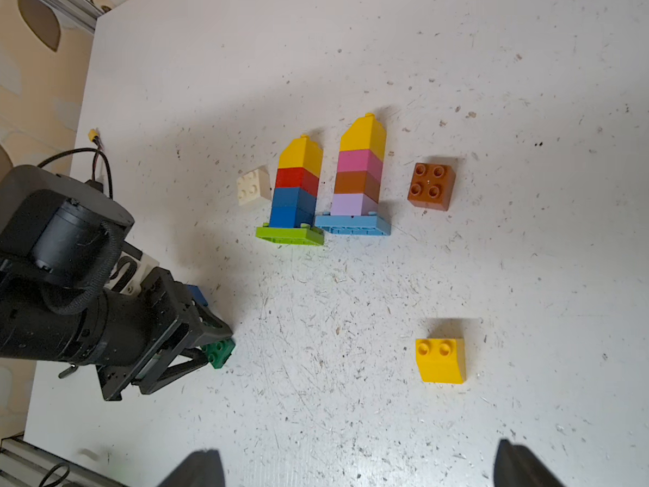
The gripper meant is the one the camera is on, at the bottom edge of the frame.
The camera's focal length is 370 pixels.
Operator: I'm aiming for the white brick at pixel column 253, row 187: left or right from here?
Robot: Left, no doubt.
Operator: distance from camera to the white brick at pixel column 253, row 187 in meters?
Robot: About 0.401 meters from the camera.
